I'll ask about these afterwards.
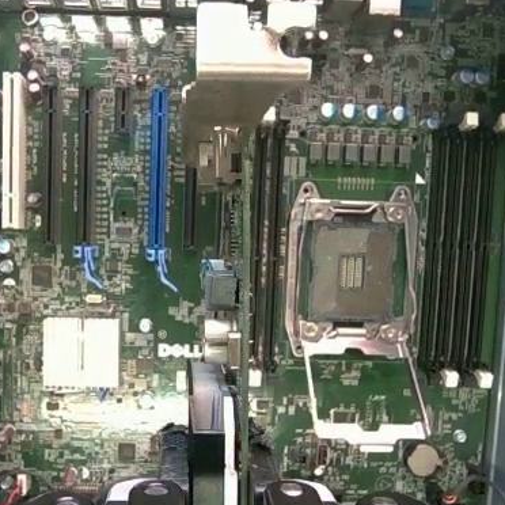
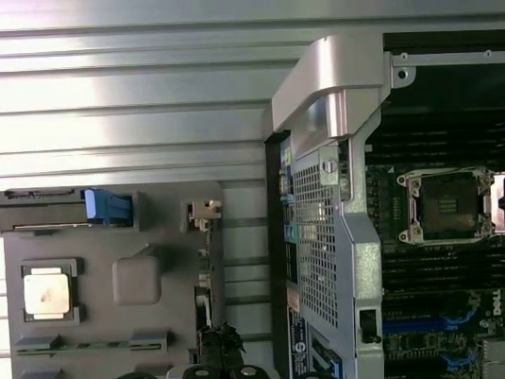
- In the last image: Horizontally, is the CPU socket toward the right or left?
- right
